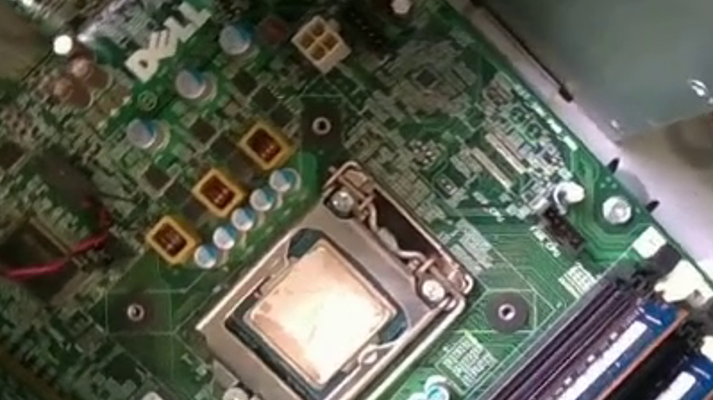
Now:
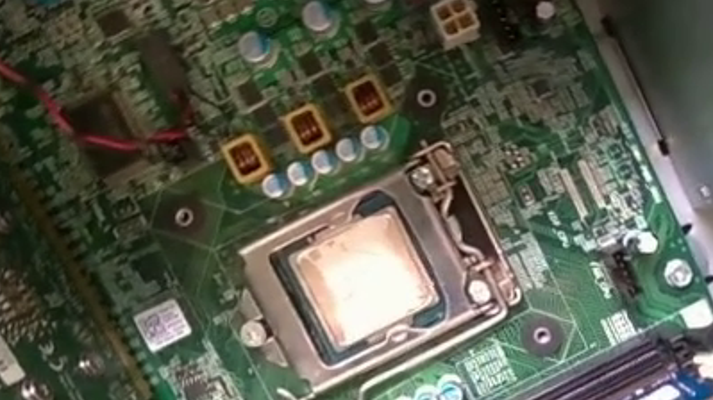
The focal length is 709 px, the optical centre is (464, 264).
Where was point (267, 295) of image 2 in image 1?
[235, 359]
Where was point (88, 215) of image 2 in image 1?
[47, 340]
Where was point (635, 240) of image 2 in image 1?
[562, 193]
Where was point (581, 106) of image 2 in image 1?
[470, 83]
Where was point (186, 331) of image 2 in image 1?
out of view
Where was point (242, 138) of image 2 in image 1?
[161, 222]
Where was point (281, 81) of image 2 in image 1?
[180, 156]
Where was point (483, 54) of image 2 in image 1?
[361, 66]
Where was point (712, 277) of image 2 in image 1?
[654, 203]
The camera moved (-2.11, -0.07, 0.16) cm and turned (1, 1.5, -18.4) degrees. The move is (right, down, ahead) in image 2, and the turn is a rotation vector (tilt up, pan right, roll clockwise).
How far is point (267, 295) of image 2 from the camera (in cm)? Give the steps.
Same point in image 1: (235, 359)
Lens distortion: small
Corrected for the turn = (235, 359) rotated by (-1, -1.5, 18.4) degrees = (194, 291)
Shift in x = 194 − 267 = -73 px
Pixels from centre = 194 − 464 = -270 px
Depth = (focal length × move right − pixels from centre × move ahead) / shift = (709 × (-2.11) − (-270) × 0.16) / (-73) = (-1495.99 − (-43.2)) / (-73) = -1452.79 / (-73) = 19.9 cm
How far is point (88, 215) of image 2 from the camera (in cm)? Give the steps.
Same point in image 1: (47, 340)
Lens distortion: small
Corrected for the turn = (47, 340) rotated by (-1, -1.5, 18.4) degrees = (17, 213)
Shift in x = 17 − 88 = -71 px
Pixels from centre = 17 − 464 = -447 px
Depth = (focal length × move right − pixels from centre × move ahead) / shift = (709 × (-2.11) − (-447) × 0.16) / (-71) = (-1495.99 − (-71.52)) / (-71) = -1424.47 / (-71) = 20.1 cm
